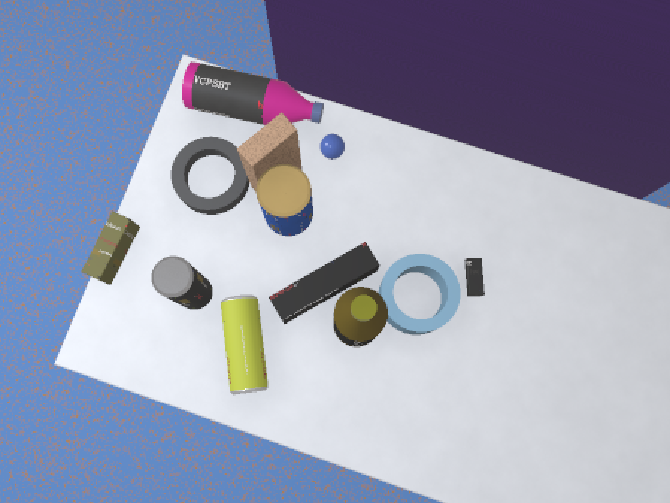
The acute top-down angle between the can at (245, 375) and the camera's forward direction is 11 degrees.
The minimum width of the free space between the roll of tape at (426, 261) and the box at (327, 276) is 1.3 cm.
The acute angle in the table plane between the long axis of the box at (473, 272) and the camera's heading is 5 degrees.
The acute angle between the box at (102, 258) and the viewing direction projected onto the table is 21 degrees.
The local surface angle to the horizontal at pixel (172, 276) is 0 degrees.
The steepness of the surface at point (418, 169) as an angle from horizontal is 0 degrees.
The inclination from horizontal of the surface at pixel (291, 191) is 0 degrees.
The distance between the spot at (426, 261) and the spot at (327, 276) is 14.0 cm.
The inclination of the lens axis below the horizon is 77 degrees.
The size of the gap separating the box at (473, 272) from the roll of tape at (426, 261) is 2.1 cm.
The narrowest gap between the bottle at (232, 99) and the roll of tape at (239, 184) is 3.4 cm.
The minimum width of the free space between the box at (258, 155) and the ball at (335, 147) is 3.7 cm.
